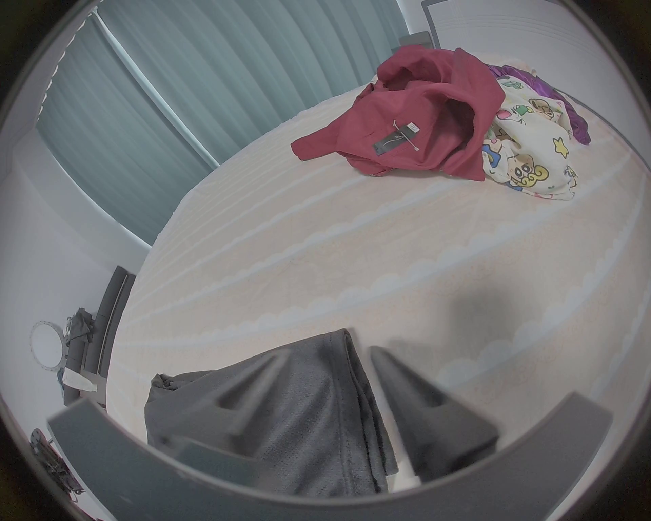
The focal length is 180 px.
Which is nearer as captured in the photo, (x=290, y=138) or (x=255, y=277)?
(x=255, y=277)

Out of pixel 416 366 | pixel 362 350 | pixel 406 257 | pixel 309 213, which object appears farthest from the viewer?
pixel 309 213

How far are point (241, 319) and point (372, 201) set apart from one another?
0.197 meters

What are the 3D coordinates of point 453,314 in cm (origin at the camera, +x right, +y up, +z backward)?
(8.8, -3.7, -10.1)

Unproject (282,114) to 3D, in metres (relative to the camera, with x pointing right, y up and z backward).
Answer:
(-0.313, 1.075, -1.039)

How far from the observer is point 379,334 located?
117 millimetres

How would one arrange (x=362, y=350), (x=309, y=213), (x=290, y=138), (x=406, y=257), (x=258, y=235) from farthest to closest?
(x=290, y=138), (x=258, y=235), (x=309, y=213), (x=406, y=257), (x=362, y=350)

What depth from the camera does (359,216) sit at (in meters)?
0.183

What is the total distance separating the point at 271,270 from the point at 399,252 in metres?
0.139

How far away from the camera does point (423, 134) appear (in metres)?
0.128

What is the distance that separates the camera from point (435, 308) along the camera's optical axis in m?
0.109

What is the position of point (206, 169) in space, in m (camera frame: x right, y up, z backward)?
(-1.026, 0.796, -1.241)

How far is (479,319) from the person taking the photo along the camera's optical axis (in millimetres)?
91

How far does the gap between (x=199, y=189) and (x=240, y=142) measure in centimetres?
56.5

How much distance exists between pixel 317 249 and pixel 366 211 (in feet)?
0.218

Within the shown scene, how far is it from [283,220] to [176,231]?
647mm

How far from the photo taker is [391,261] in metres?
0.142

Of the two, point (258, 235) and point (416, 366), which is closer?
point (416, 366)

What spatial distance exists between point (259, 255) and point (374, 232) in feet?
0.485

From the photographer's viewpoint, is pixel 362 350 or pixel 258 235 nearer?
pixel 362 350

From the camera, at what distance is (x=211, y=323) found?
0.650ft

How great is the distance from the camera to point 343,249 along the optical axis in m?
0.170

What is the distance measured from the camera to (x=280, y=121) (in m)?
1.079
